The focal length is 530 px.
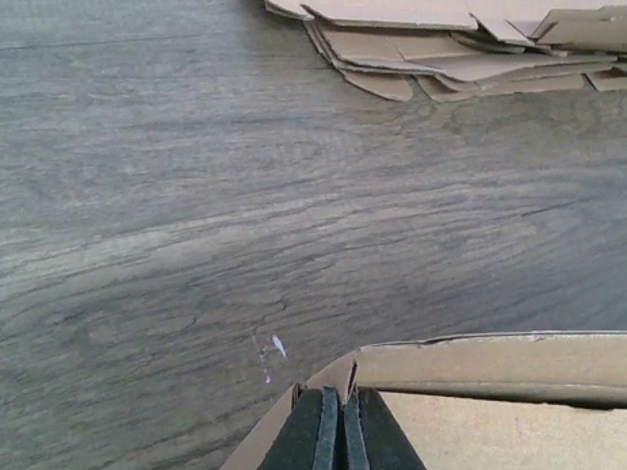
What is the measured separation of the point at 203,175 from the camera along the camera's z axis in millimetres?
300

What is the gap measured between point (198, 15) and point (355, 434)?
35.0 centimetres

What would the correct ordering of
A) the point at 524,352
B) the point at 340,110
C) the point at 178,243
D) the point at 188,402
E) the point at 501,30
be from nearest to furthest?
the point at 524,352 < the point at 188,402 < the point at 178,243 < the point at 340,110 < the point at 501,30

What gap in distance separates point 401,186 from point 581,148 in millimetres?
169

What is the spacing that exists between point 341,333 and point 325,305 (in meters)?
0.02

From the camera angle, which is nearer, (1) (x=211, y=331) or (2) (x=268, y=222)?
(1) (x=211, y=331)

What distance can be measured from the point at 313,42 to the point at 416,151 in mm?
112

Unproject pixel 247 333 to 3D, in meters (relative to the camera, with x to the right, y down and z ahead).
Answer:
(-0.032, 0.048, 0.260)

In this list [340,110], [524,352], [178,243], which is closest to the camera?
[524,352]

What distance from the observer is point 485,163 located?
36.3 centimetres

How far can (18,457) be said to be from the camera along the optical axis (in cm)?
21.2

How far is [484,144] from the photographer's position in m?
0.37

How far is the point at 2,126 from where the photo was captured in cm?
28.4

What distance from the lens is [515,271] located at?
321 mm

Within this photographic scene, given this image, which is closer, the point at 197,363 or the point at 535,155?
the point at 197,363

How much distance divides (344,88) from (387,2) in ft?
0.25

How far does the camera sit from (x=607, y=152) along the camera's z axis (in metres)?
0.41

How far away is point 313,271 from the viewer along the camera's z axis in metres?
0.29

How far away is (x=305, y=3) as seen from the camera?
1.177 ft

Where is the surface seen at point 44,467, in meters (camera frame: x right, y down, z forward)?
(-0.105, 0.091, 0.212)

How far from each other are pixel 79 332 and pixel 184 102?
0.15 metres

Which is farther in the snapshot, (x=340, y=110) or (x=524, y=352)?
(x=340, y=110)

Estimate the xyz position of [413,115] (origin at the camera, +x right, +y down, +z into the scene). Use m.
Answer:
(0.070, -0.084, 0.369)
